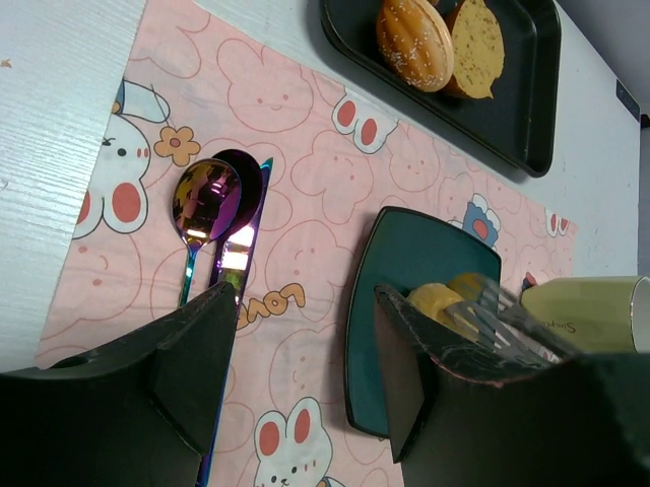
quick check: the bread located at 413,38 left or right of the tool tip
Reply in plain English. From the hand's current position, the bread located at 413,38 is to the right.
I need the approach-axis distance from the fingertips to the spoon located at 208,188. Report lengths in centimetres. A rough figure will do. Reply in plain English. The approach depth from the fingertips to the spoon located at 208,188 is about 9 centimetres.
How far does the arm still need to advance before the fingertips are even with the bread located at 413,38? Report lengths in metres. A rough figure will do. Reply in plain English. Depth-wise, along the approach, the bread located at 413,38 lies in front of the fingers by 0.24 metres.
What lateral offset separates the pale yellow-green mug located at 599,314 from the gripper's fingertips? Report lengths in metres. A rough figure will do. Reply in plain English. The TCP must translate sideways to align with the pale yellow-green mug located at 599,314, by 0.27 metres right.
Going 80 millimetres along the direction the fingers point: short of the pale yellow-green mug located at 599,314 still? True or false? true
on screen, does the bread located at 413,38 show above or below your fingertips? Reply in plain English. The bread located at 413,38 appears above the fingertips in the image.
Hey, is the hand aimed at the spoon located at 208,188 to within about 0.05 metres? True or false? false
